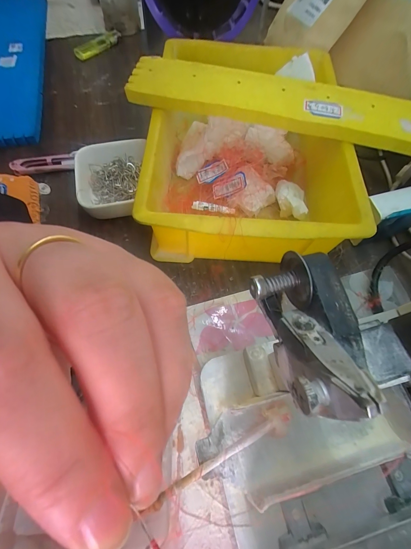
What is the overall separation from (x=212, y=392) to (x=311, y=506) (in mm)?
90

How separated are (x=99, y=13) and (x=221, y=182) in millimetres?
413

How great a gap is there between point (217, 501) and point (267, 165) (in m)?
0.301

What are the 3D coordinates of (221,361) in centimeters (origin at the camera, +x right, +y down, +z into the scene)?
(1.2, 6.6, 19.6)

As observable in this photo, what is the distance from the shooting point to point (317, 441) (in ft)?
0.568

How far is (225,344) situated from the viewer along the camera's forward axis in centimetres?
22.2

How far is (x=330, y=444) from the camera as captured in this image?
0.572 feet

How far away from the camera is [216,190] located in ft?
0.880

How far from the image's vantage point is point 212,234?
0.185 meters

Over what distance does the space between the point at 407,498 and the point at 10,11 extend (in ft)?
2.280

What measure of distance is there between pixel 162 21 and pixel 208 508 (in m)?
0.670

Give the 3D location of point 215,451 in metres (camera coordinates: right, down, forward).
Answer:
(0.006, 0.115, 0.167)

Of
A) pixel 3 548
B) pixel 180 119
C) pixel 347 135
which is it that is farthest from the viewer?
pixel 180 119

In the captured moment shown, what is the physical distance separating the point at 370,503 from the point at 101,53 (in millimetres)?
590

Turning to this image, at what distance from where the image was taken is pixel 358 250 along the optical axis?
0.264m

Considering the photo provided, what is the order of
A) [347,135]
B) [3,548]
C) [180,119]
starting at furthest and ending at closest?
[180,119] > [347,135] > [3,548]

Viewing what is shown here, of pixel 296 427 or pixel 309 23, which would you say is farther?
pixel 309 23

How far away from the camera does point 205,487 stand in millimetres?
178

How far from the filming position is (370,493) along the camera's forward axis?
0.166 m

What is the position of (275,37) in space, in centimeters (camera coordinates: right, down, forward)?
(9.8, -33.1, 35.8)

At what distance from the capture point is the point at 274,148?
28.9cm

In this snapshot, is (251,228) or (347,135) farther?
(347,135)
